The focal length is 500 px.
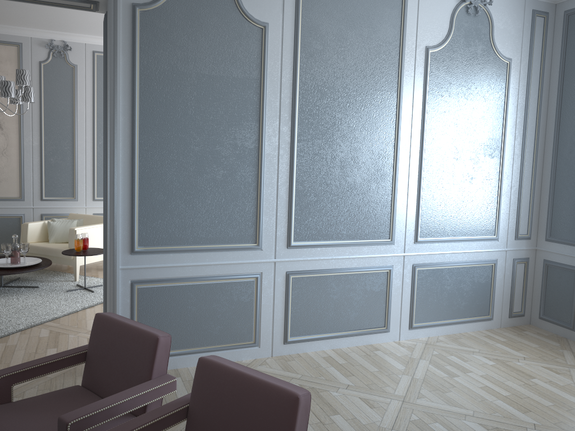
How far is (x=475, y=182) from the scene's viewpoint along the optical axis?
3.89 meters

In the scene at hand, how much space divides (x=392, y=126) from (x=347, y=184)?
543mm

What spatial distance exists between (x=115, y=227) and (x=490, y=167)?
9.29 feet

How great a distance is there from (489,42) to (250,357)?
2927 millimetres

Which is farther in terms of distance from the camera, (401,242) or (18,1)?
(401,242)

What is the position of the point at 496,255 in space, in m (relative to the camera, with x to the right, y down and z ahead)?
(1.70, 0.40, 4.05)

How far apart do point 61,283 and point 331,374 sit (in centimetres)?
321

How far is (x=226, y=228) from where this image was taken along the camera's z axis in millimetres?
3159

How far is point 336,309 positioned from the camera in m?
3.52

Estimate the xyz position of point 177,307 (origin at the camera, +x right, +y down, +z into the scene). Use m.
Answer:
(-0.68, 0.62, 3.09)

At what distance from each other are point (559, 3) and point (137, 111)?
3.42 meters

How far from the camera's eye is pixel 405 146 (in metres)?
3.61

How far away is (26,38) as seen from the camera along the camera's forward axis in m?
5.80

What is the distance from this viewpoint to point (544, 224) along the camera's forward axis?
413cm

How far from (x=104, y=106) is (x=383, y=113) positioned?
1.86m

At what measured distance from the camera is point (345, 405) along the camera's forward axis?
8.95 ft

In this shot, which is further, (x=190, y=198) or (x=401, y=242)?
(x=401, y=242)

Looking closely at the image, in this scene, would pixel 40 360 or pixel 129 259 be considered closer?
pixel 40 360

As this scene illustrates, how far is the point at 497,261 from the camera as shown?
406 centimetres

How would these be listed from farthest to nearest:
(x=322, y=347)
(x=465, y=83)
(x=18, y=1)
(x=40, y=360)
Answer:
(x=465, y=83) > (x=322, y=347) > (x=18, y=1) > (x=40, y=360)

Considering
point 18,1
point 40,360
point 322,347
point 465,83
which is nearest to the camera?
point 40,360

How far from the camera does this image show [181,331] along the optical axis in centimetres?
311

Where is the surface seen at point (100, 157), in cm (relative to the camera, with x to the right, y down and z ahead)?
(-234, -61, 624)
